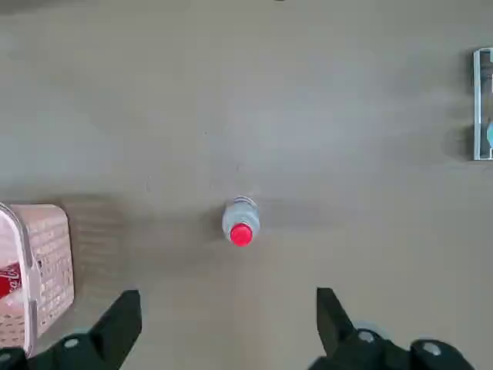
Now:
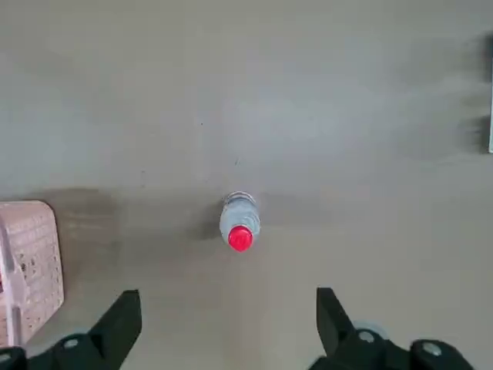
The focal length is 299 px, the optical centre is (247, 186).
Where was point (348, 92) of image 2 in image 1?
[342, 104]
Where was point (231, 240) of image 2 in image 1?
[232, 236]
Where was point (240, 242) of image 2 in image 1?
[241, 238]
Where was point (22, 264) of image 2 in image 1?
[39, 262]
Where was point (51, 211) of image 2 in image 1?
[64, 214]
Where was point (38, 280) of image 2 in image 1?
[52, 279]
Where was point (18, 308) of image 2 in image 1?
[35, 303]
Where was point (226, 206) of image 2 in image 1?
[227, 208]
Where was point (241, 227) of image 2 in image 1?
[242, 225]
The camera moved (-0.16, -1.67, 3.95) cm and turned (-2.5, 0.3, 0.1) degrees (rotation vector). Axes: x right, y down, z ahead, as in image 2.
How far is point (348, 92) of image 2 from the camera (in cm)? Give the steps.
Same point in image 1: (342, 104)
Lens distortion: small
With the camera's turn undone = (342, 104) rotated by (2.5, -0.3, -0.1) degrees = (341, 90)
Shift in x = 341 - 348 = -7 px, too small to triangulate
Depth: about 57.0 cm
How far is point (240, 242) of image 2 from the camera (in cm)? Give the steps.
Same point in image 1: (241, 238)
Lens distortion: small
With the camera's turn undone = (241, 238) rotated by (2.5, -0.3, -0.1) degrees = (240, 225)
Shift in y = 225 - 242 = -17 px
Pixels from centre = 225 - 186 = 39 px
Depth = (focal length * move down - pixels from centre * move ahead) / shift = (299 * (-1.67) - 39 * 3.95) / (-17) = (-499.33 - 154.05) / (-17) = -653.38 / (-17) = 38.4 cm
